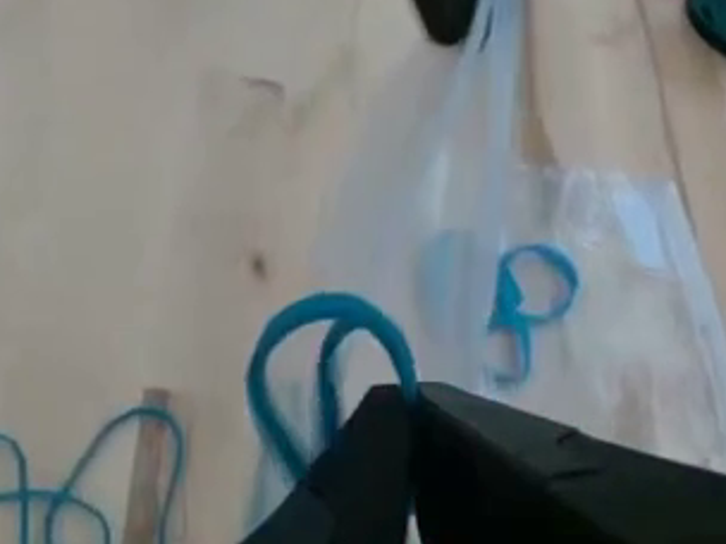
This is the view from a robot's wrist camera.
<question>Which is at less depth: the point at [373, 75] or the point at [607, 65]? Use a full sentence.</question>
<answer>In the comparison between the point at [373, 75] and the point at [607, 65], the closer to the camera is the point at [373, 75].</answer>
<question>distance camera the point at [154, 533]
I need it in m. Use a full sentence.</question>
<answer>Seen from the camera, the point at [154, 533] lies at a depth of 0.255 meters.</answer>
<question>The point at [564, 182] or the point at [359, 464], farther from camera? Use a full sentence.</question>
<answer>Ranking the point at [564, 182] and the point at [359, 464] by depth, the farther comes out as the point at [564, 182].</answer>
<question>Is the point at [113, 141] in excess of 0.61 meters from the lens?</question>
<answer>No</answer>
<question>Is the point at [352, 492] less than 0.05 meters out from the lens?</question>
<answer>No</answer>
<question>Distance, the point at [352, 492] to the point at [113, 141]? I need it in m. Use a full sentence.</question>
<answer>The straight-line distance between the point at [352, 492] and the point at [113, 141] is 0.278 meters.</answer>
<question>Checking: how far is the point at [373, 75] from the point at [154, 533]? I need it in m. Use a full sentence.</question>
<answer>The vector from the point at [373, 75] to the point at [154, 533] has a length of 0.235 meters.</answer>
